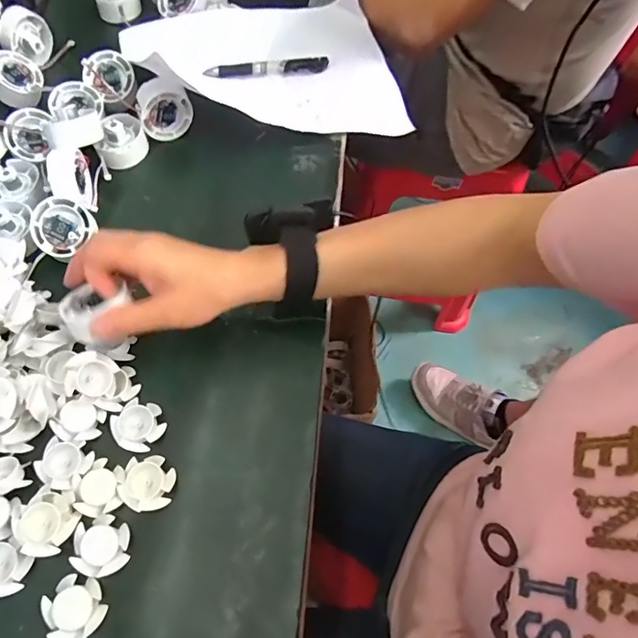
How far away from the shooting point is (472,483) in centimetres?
43.6

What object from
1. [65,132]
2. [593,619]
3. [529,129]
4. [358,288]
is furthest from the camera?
[529,129]

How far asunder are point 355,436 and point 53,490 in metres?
0.354

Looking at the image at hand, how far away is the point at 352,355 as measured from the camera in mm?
1169

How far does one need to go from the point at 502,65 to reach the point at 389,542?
68.8 centimetres

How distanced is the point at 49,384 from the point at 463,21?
0.597 meters

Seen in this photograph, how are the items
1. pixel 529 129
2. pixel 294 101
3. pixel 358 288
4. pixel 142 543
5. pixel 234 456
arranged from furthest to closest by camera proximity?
1. pixel 529 129
2. pixel 294 101
3. pixel 358 288
4. pixel 234 456
5. pixel 142 543

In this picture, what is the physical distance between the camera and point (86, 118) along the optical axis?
1.477ft

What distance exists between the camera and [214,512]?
0.318m

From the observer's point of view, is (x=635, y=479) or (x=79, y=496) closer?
(x=635, y=479)

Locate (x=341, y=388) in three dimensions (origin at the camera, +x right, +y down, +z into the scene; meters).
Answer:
(0.043, 0.174, 1.118)

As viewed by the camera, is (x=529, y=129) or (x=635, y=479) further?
(x=529, y=129)

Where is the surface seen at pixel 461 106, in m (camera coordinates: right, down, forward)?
(0.205, -0.312, 0.812)

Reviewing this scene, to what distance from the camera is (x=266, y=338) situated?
400 millimetres

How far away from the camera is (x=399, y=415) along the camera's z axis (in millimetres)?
1124

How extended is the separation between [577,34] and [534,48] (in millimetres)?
52

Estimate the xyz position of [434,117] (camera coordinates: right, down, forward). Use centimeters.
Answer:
(16.9, -30.5, 82.5)

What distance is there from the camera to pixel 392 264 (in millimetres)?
366

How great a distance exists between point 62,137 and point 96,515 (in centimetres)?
34.5

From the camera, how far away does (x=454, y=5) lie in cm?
59.2

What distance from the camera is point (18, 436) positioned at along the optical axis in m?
0.315

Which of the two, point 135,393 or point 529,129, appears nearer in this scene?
point 135,393

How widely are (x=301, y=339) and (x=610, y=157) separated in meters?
1.719
